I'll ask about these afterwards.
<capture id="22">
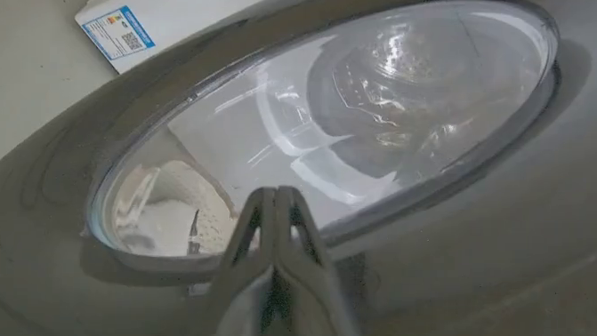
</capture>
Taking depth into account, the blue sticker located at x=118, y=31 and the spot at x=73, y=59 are 8.7 cm apart.
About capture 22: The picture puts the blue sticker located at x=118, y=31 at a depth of 65.3 cm.
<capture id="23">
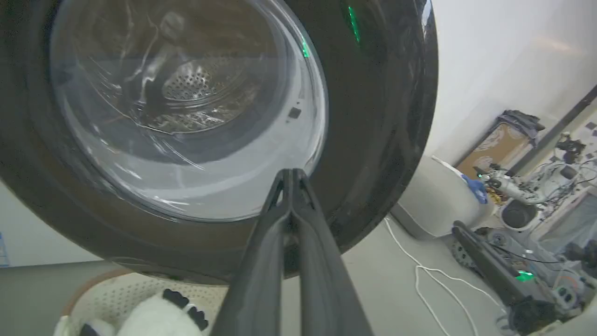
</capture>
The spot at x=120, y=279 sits 39.3 cm from the camera.
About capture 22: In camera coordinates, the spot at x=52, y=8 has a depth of 64.1 cm.
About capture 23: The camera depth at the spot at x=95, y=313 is 38.9 cm.
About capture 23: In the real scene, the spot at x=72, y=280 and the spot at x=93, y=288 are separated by 15.5 cm, point to point.
